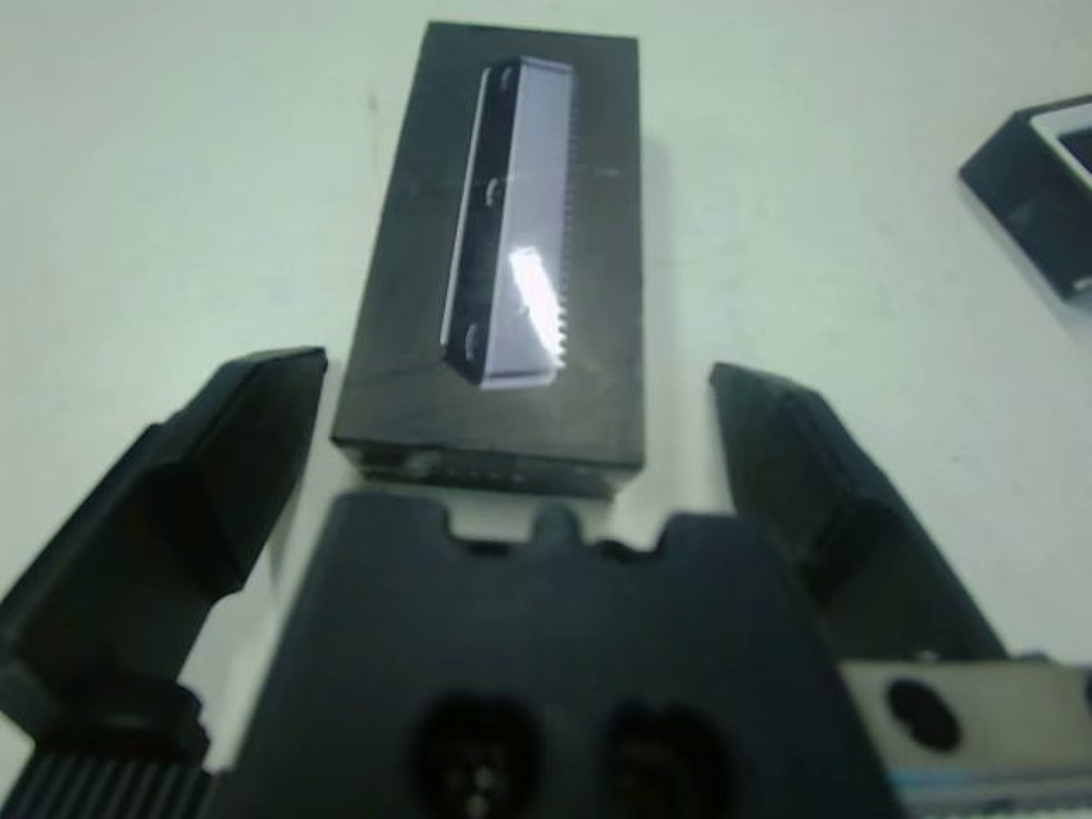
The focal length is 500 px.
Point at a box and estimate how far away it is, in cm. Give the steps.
Pixel: (495, 376)
Opposite edges: (375, 248), (641, 270)
Span in pixels = sqrt((641 - 375)**2 + (270 - 248)**2) = 267 px
Physical span ~ 5.4 cm
Depth = focal length * physical span / span in pixels = 500 * 5.4 / 267 = 10.1 cm
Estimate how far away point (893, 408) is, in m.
0.119
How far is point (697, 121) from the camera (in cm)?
14.9
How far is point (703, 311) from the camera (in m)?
0.126
